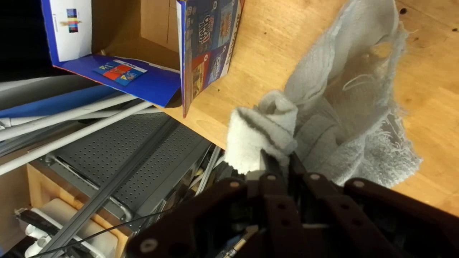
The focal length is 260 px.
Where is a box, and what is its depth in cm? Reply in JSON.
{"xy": [148, 47], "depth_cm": 59.8}
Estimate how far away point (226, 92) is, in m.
0.613
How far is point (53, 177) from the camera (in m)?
1.062
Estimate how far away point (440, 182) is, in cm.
52.0
